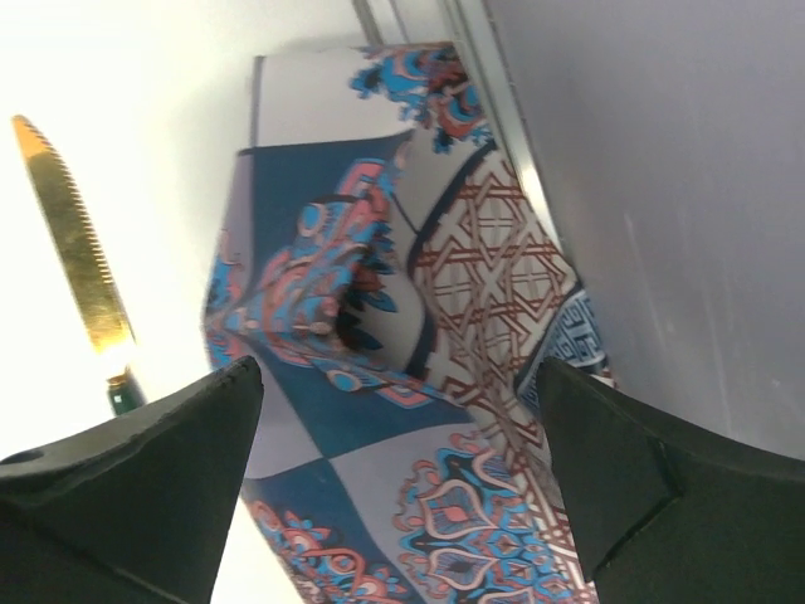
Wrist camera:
Would the centre of the photo get closer to the dark green handle if the dark green handle were nudged slightly leftward? no
If this photo were printed as a transparency, would the dark green handle appear on the left or right when viewed face-down? right
